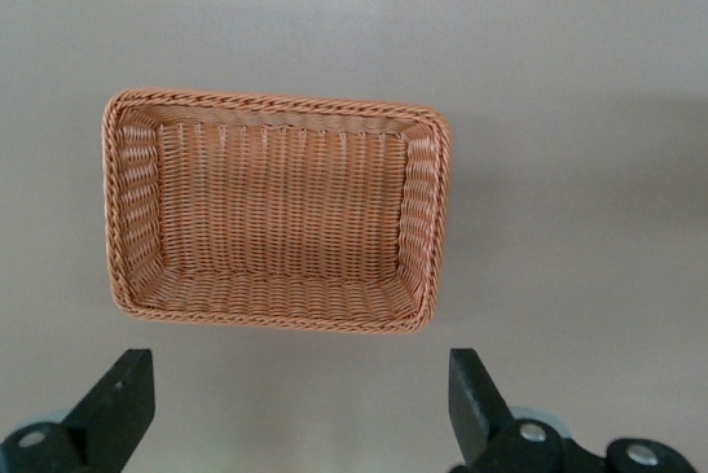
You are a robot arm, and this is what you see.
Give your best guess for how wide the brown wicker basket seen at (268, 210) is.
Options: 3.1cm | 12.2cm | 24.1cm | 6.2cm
24.1cm
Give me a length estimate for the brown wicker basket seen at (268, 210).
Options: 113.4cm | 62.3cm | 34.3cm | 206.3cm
34.3cm
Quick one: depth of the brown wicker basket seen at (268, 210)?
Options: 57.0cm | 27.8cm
57.0cm
